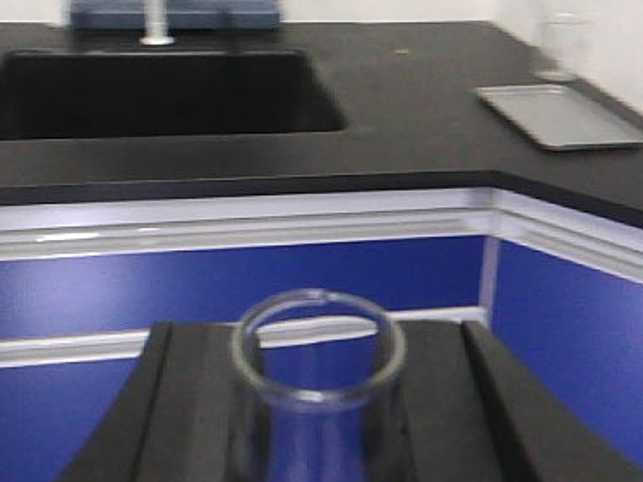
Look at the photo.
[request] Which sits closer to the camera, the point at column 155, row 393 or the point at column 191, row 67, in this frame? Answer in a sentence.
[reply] Of the point at column 155, row 393 and the point at column 191, row 67, the one in front from the camera's view is the point at column 155, row 393.
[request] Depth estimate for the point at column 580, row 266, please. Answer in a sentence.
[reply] From where the picture was taken, the point at column 580, row 266 is about 1072 mm away.
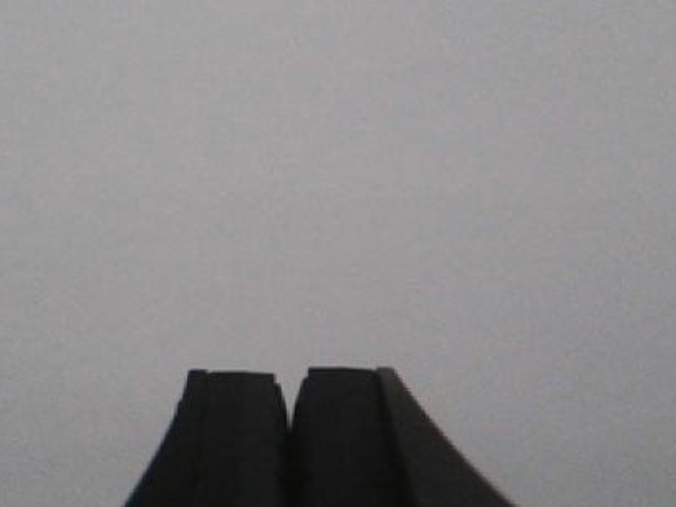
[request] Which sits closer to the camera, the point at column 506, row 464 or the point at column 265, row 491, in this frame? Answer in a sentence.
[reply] Of the point at column 506, row 464 and the point at column 265, row 491, the one in front from the camera's view is the point at column 265, row 491.
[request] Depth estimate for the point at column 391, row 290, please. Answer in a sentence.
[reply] From where the picture was taken, the point at column 391, row 290 is about 820 mm away.
